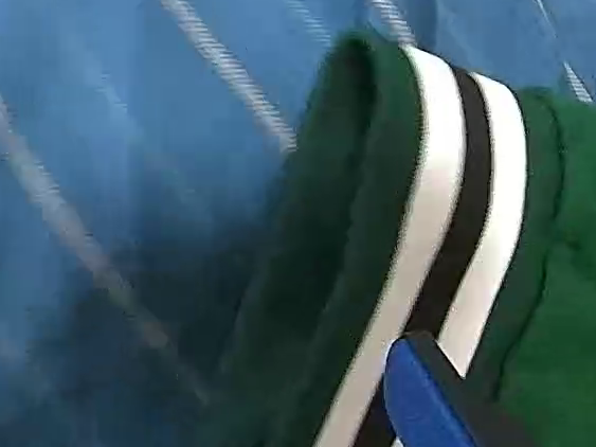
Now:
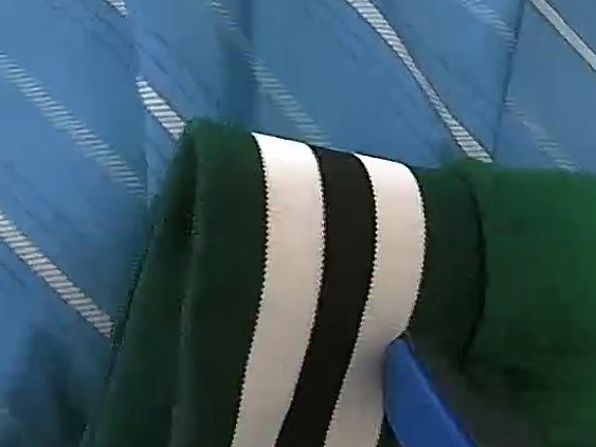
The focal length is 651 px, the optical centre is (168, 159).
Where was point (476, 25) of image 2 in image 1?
[588, 5]
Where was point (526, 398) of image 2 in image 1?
out of view
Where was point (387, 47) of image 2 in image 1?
[529, 5]
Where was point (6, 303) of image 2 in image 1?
[226, 146]
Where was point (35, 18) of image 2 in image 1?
out of view
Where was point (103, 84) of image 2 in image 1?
out of view
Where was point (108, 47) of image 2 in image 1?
out of view
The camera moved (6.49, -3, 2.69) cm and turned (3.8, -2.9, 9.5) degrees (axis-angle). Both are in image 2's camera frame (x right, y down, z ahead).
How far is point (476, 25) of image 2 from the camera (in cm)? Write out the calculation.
Same point in image 1: (588, 5)
Lens distortion: too large to triangulate
Depth by eye ≈ 16.0 cm
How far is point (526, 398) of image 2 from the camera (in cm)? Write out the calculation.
Same point in image 1: out of view, so can't triangulate
Depth by eye ≈ 13.4 cm
